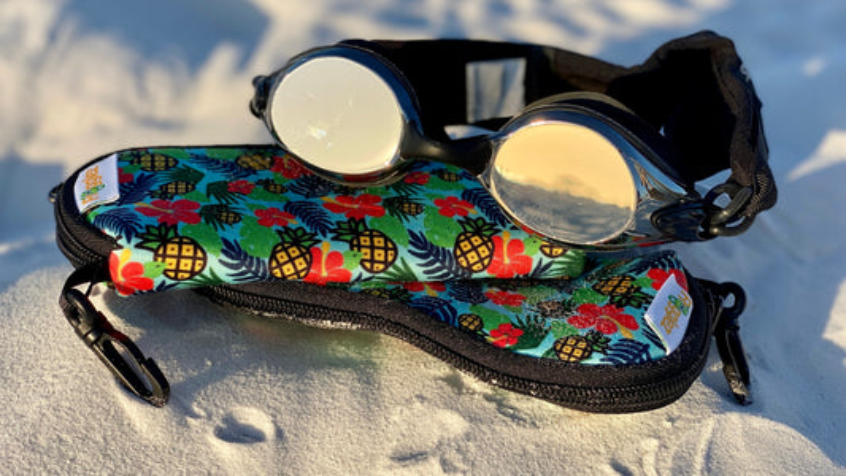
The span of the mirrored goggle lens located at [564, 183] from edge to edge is 4.5 cm.
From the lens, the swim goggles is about 36.7 cm away.
